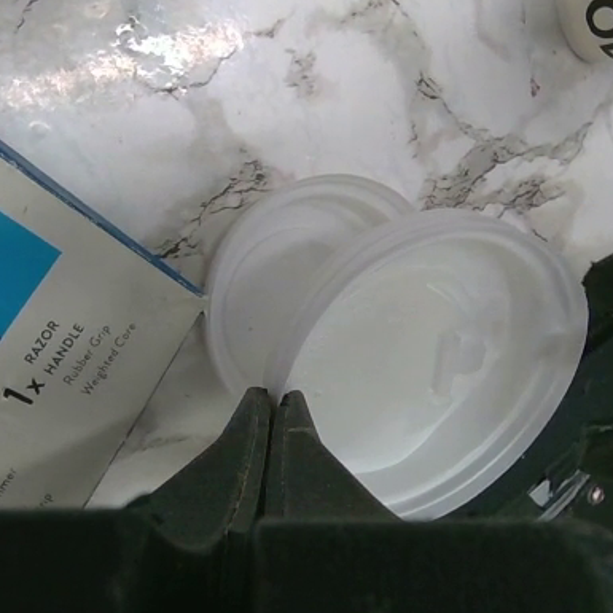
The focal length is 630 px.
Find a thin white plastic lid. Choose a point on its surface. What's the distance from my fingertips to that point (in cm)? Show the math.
Where the fingertips would meet: pixel (276, 404), depth ≈ 14.9 cm
Thin white plastic lid: pixel (432, 338), depth ≈ 16.4 cm
Forward = object depth - fingertip depth = 16.4 - 14.9 = 1.5 cm
Right of the fingertips ≈ 4.0 cm
Down from the fingertips ≈ -1.6 cm
Straight-line distance = sqrt(forward^2 + right^2 + down^2) = sqrt(1.5^2 + 4.0^2 + (-1.6)^2) = 4.6 cm
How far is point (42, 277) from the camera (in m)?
0.152
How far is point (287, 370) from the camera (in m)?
0.136
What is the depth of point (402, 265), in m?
0.144
